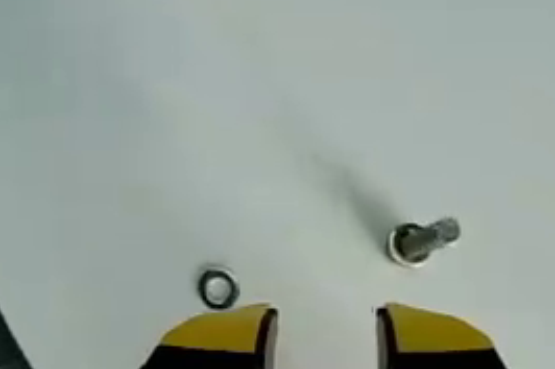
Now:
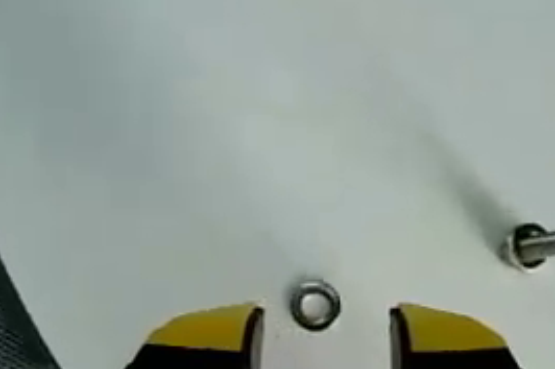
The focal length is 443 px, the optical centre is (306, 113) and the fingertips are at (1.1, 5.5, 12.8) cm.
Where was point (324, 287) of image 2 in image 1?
[226, 271]
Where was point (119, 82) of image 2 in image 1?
[71, 101]
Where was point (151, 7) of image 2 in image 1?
[97, 36]
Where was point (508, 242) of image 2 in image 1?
[389, 240]
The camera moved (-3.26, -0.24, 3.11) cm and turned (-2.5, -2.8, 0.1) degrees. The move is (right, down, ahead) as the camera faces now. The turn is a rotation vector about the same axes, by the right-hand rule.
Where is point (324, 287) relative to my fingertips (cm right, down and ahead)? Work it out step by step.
Match in image 1: (226, 271)
Lens distortion: too large to triangulate
Depth by eye ≈ 15.8 cm
Right of the camera ≈ 0.7 cm
Down from the camera ≈ 6.6 cm
Offset = (right, down, depth) - fingertips = (0.7, 6.6, 15.8) - (1.1, 5.5, 12.8) = (-0.4, 1.1, 3.0) cm
Between the fingers? no
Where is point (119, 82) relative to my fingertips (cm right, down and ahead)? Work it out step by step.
Match in image 1: (71, 101)
Lens distortion: too large to triangulate
Depth by eye ≈ 18.6 cm
Right of the camera ≈ -8.4 cm
Down from the camera ≈ -1.4 cm
Offset = (right, down, depth) - fingertips = (-8.4, -1.4, 18.6) - (1.1, 5.5, 12.8) = (-9.5, -6.9, 5.8) cm
Between the fingers? no
